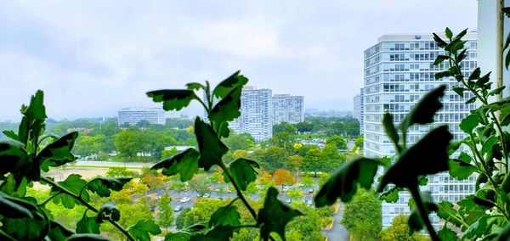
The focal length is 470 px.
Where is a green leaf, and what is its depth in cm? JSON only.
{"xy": [420, 159], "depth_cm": 32.7}
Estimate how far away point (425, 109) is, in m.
0.348
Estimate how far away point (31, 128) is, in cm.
46.2
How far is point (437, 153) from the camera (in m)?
0.327
